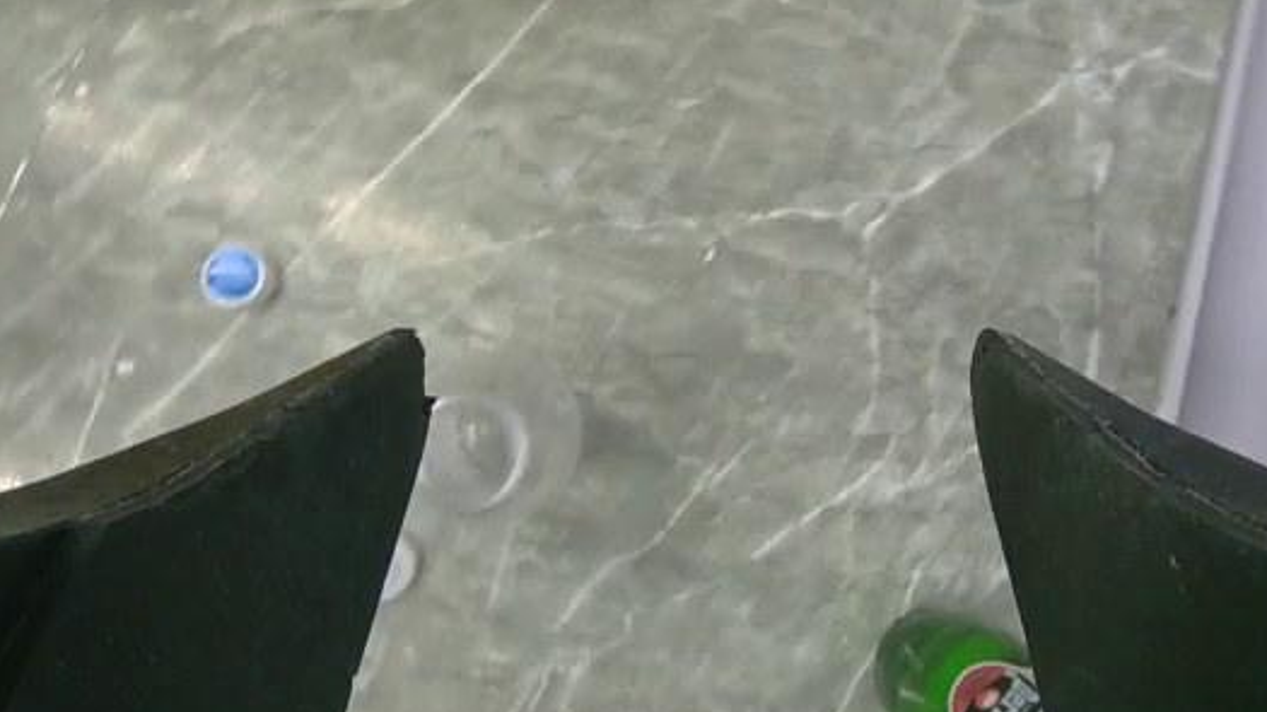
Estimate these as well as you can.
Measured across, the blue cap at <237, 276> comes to 3.3 cm.
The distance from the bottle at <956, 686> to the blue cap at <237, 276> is 38.1 cm.
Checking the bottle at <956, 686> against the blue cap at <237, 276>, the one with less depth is the bottle.
